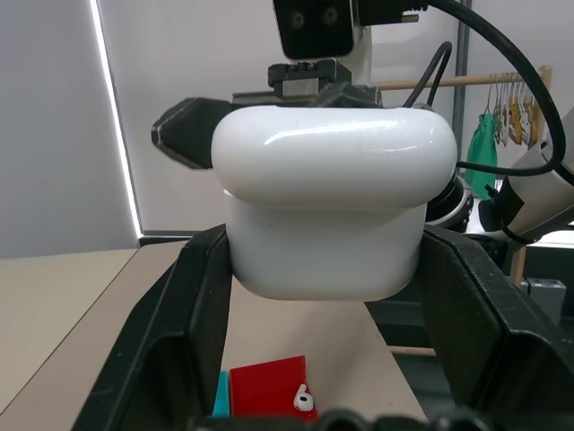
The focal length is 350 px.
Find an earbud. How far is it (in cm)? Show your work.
Location: (303, 400)
Endpoints: (303, 384), (303, 410)
Size in pixels = 410 - 384 = 26 px
True size ≈ 2.4 cm
Depth = focal length * true size / size in pixels = 350 * 2.4 / 26 = 32.3 cm
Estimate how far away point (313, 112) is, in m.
0.07
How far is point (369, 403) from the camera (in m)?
0.31
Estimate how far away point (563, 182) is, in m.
0.27
